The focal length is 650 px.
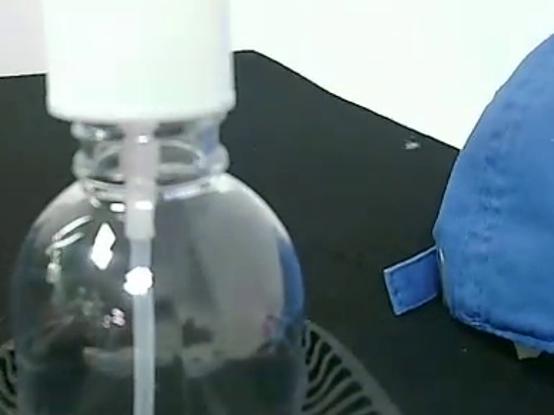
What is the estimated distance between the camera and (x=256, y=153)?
322mm

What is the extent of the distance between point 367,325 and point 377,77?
0.299 meters

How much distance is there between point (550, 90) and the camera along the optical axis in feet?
0.719

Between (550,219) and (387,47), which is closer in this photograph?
(550,219)

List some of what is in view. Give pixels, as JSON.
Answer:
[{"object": "capped bottle", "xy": [159, 304]}]

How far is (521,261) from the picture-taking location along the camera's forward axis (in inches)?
8.68

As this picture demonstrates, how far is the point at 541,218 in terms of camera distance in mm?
218

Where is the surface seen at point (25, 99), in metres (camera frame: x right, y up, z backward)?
(-0.129, 0.056, -0.323)

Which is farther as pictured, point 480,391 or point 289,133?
point 289,133

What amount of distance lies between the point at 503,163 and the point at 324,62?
0.298 metres

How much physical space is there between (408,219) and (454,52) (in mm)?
196

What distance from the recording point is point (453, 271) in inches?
9.17

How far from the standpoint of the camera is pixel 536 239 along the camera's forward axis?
21.9 cm

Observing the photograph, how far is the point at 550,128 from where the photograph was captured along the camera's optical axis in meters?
0.217

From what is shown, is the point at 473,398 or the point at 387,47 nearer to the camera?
the point at 473,398

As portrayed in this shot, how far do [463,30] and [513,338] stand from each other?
266mm

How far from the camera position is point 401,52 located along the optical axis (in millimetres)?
463

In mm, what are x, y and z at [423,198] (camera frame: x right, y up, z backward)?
(66, 4, -307)
